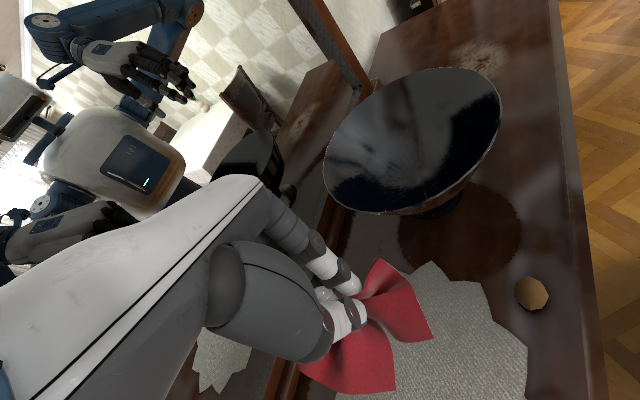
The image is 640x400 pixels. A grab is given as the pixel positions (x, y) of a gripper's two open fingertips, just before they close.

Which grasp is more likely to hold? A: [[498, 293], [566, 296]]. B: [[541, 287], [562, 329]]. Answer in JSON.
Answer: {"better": "A", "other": "finger_hits_object"}

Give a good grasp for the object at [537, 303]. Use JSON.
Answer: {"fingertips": [[504, 293], [559, 297]]}

